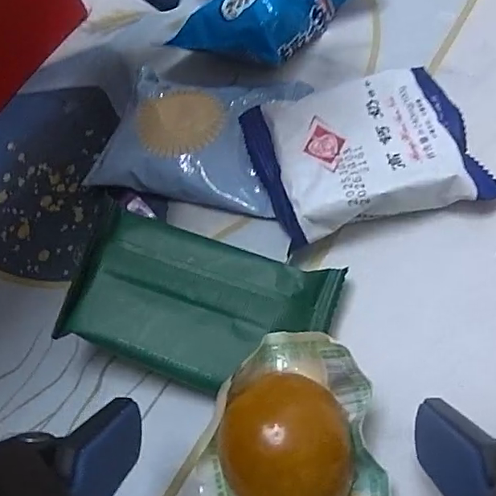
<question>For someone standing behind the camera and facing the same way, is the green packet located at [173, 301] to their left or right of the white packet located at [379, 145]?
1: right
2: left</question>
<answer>2</answer>
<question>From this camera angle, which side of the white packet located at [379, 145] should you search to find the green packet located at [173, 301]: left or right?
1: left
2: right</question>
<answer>1</answer>
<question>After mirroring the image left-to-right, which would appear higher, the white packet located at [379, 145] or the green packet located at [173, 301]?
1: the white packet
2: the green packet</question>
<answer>1</answer>
